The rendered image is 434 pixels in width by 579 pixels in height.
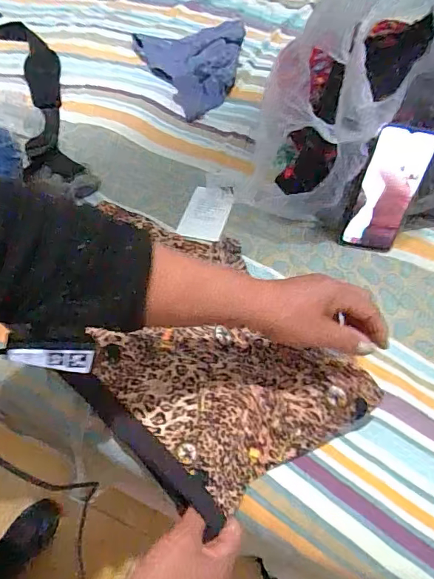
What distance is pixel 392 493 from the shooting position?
440 millimetres

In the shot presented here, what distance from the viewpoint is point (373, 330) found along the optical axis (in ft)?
1.38

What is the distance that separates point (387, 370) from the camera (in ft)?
1.67

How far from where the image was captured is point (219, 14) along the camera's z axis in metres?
1.05

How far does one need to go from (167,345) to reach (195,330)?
38mm

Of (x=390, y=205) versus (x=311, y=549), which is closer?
(x=311, y=549)

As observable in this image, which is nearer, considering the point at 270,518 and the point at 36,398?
the point at 270,518

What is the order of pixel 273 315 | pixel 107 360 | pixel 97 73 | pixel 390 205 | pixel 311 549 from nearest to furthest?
pixel 273 315 < pixel 311 549 < pixel 107 360 < pixel 390 205 < pixel 97 73

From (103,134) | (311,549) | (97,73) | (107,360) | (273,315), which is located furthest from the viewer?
(97,73)

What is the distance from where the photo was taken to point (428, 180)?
1.951 feet

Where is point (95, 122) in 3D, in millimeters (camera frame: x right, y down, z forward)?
(-220, -301, 808)

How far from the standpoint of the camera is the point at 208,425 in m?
0.46

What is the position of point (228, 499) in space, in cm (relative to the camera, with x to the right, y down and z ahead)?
(1.2, 20.9, 43.1)

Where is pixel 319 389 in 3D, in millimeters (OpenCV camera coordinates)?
(107, 104, 457)

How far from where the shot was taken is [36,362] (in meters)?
0.34

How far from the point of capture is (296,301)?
38.8cm

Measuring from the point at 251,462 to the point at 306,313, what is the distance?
16.3 cm

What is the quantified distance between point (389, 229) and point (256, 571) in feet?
3.13

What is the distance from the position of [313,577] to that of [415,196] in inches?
35.76

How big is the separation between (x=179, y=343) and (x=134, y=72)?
0.65 meters

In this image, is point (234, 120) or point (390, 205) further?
point (234, 120)

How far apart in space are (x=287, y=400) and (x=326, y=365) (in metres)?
0.06

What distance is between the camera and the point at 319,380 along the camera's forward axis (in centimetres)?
45.8
